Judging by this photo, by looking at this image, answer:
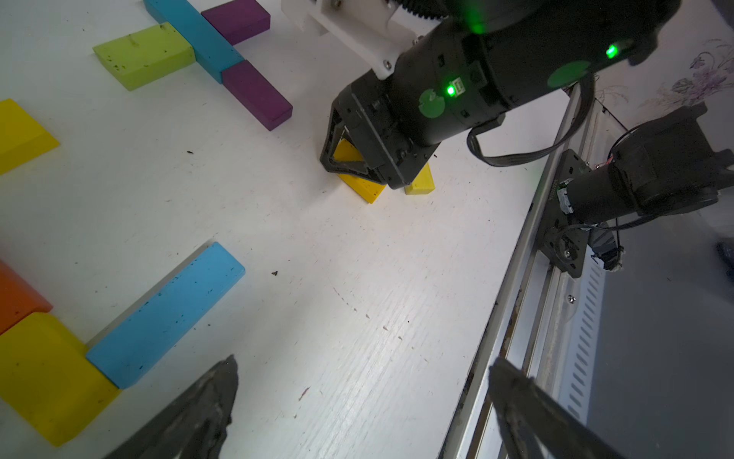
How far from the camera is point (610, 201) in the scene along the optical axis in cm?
30.9

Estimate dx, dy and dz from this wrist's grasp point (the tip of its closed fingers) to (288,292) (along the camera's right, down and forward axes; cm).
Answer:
(-5.8, -0.2, 10.7)

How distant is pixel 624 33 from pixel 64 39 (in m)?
0.355

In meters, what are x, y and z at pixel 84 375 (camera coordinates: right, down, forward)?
(-0.151, 0.075, 0.139)

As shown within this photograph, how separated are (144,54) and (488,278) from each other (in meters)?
0.368

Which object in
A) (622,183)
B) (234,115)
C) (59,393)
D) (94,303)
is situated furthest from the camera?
(622,183)

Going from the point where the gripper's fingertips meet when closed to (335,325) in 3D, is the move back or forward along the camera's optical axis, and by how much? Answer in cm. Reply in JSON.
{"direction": "forward", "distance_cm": 11.2}

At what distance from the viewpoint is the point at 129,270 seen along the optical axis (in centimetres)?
17.2

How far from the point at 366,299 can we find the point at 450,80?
0.537 ft

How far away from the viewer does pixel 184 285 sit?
16.8 centimetres

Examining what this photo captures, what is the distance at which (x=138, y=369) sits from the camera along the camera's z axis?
5.82 inches

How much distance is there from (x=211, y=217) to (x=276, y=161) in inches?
2.79

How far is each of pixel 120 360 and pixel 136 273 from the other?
0.168 feet

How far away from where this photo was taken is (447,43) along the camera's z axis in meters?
0.133

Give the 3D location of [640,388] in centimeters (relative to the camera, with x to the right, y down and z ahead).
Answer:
(33.5, 18.2, 31.0)

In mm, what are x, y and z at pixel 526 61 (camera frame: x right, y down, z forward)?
(75, -71, 118)

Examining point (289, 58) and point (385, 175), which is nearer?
point (385, 175)

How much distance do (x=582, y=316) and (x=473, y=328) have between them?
165mm

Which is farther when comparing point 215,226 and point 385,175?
point 215,226

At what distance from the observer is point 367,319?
0.716 feet

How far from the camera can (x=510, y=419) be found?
8.3cm

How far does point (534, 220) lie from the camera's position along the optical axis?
33.6 cm

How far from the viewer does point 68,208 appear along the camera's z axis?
0.170 meters

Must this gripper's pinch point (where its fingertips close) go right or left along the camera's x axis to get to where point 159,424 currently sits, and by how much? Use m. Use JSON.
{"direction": "left", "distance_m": 0.052}

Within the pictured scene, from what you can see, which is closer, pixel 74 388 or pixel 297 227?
pixel 74 388

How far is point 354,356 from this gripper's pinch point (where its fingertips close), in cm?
12.0

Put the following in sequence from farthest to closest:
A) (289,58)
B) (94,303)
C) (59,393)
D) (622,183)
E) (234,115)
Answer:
1. (622,183)
2. (289,58)
3. (234,115)
4. (94,303)
5. (59,393)
